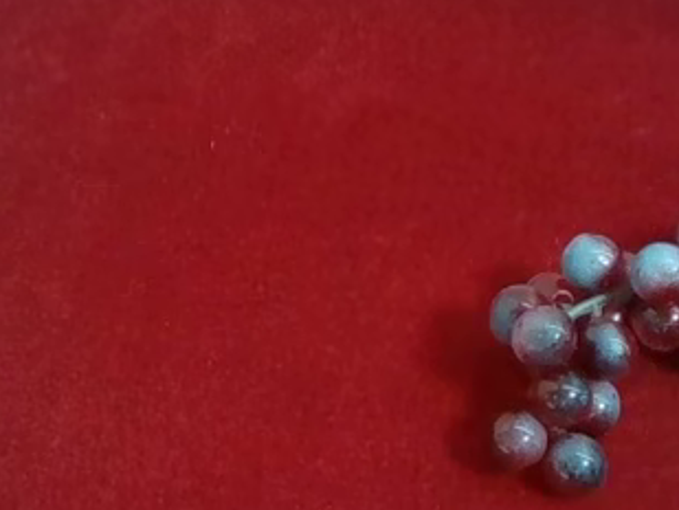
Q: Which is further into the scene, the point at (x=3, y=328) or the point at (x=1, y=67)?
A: Looks like the point at (x=1, y=67).
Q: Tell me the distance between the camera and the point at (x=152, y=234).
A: The depth is 17.6 inches.
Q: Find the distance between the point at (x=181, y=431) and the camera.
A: Approximately 15.8 inches.
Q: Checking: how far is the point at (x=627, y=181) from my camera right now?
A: Its depth is about 18.5 inches.
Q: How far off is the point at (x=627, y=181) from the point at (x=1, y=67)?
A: Looks like 8.9 inches.
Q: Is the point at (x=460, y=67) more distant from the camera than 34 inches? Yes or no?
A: No.
